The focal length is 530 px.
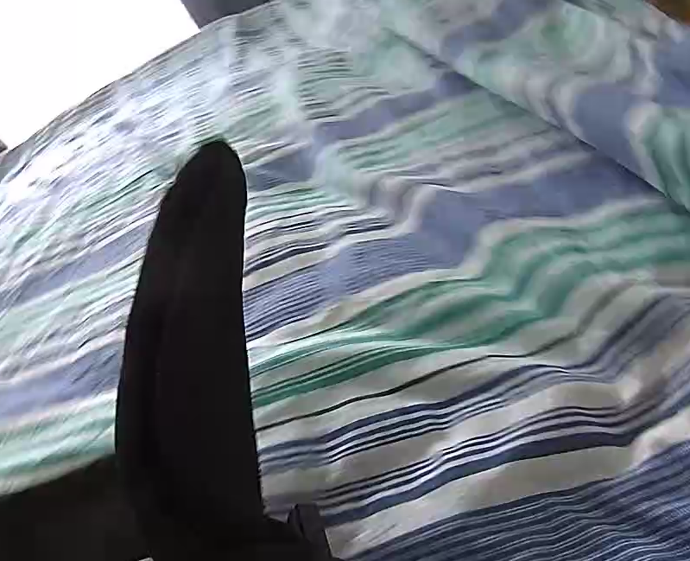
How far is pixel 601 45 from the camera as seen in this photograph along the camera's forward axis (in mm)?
319

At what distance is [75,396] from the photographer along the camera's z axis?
0.35 m

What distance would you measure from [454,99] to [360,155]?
0.10m

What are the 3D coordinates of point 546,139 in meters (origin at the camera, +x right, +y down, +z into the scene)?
(0.139, -0.099, 0.338)

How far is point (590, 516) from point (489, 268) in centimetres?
14.2

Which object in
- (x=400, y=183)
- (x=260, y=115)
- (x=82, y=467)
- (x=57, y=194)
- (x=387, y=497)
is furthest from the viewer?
(x=57, y=194)

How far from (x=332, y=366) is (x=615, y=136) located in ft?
0.68

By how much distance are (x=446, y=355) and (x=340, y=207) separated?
0.594 ft

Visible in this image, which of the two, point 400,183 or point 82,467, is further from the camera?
point 400,183

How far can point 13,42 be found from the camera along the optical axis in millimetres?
2186

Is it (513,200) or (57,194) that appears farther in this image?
(57,194)

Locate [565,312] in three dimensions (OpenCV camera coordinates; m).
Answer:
(0.102, 0.011, 0.230)

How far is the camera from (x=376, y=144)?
0.43 m

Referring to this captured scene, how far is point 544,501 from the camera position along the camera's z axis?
175mm

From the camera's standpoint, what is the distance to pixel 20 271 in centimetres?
59.9

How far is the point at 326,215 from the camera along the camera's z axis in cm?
39.6

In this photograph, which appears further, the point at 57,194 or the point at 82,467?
the point at 57,194

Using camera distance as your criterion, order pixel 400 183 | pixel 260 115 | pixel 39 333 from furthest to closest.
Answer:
pixel 260 115 → pixel 39 333 → pixel 400 183

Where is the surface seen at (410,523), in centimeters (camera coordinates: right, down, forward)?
(2.8, 9.2, 19.0)

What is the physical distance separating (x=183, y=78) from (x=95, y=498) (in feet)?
3.04

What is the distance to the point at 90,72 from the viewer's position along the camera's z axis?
7.531 feet

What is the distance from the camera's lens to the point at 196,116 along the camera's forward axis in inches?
29.15

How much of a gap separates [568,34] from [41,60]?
271.7 centimetres
